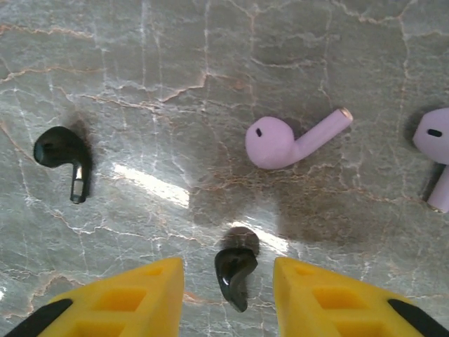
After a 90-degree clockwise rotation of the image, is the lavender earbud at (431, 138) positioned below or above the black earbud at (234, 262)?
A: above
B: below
B

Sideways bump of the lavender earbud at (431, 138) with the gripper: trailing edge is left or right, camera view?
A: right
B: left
B

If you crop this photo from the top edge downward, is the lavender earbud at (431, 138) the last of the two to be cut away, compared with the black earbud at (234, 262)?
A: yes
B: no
B

